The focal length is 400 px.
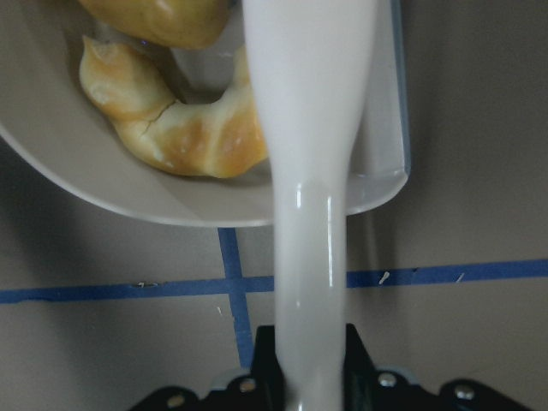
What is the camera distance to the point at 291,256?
0.129m

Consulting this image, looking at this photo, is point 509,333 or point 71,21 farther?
point 509,333

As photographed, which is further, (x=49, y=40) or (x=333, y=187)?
(x=49, y=40)

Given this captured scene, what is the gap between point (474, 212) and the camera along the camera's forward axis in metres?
0.197

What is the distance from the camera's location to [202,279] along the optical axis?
23.0 centimetres

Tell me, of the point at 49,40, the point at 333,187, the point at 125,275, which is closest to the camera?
the point at 333,187

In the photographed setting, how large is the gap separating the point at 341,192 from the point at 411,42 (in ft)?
0.307

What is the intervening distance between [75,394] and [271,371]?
21.2 centimetres

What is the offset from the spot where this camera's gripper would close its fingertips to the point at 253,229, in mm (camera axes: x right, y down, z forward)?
(-24, -45, 56)

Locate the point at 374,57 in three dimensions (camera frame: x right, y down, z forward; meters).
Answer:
(0.045, -0.068, 0.181)

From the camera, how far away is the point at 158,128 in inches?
7.07

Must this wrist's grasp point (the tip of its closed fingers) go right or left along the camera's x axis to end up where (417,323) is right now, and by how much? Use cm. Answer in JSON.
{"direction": "right", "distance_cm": 6.6}

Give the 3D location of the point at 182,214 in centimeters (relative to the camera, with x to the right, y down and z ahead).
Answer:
(-3.8, 0.3, 16.2)

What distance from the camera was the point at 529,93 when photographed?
0.584ft

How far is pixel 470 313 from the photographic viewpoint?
0.700ft

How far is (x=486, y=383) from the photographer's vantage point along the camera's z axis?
0.736ft

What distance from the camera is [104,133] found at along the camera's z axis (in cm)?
18.5

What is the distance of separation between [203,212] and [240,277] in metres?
0.071

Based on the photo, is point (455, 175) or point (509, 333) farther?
point (509, 333)

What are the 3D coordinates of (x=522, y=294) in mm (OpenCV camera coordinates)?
(129, 45, 206)

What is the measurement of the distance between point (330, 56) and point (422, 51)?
8.2 centimetres

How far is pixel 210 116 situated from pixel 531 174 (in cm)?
15.3

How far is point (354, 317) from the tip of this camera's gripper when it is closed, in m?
0.071

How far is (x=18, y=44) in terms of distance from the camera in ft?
0.546

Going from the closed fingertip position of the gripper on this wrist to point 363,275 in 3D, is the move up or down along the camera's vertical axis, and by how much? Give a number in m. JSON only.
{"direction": "up", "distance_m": 0.021}

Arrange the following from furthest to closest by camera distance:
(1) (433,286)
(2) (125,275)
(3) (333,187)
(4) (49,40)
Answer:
(2) (125,275), (1) (433,286), (4) (49,40), (3) (333,187)

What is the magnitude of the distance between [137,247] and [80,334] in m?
0.078
